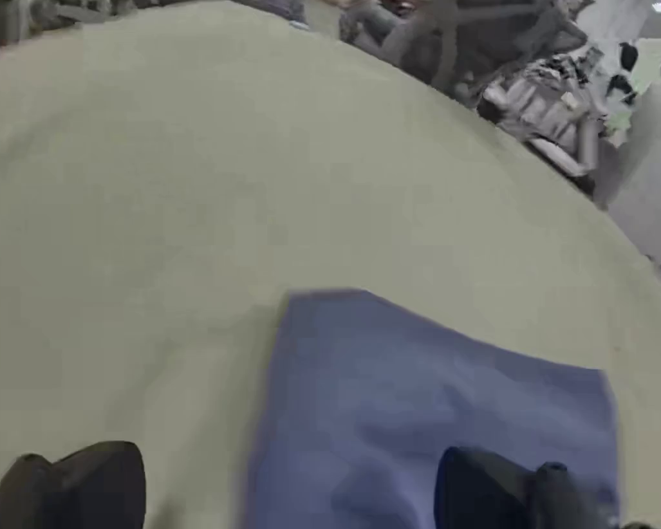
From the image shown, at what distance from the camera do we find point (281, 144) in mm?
320

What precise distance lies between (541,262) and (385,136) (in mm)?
249

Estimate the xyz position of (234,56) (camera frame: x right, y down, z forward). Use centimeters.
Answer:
(-12.9, -30.0, 46.1)

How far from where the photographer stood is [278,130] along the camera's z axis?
13.29 inches

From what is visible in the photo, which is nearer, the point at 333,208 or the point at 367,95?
the point at 333,208

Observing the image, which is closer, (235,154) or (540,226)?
(235,154)

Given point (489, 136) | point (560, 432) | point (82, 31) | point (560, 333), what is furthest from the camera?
point (489, 136)

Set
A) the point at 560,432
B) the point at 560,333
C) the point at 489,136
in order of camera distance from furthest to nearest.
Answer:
the point at 489,136 > the point at 560,333 > the point at 560,432

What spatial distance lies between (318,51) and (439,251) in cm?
55.8

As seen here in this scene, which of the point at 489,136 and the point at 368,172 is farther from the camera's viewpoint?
the point at 489,136

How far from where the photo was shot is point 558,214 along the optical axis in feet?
2.007

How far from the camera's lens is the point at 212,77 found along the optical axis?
37.7 cm

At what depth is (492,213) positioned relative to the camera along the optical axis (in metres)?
0.430

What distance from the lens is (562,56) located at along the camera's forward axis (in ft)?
7.699

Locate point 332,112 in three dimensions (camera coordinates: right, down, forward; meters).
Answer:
(0.005, -0.189, 0.434)

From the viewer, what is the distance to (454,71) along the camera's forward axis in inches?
40.26

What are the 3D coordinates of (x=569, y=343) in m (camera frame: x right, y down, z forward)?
(0.236, 0.072, 0.309)

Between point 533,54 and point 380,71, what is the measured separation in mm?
641

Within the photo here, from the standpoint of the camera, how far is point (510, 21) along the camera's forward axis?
2.664ft

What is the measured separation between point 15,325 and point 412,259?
0.854ft

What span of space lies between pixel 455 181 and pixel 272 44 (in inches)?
16.21

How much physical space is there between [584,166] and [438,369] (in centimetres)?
339.1

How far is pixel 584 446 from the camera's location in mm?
222
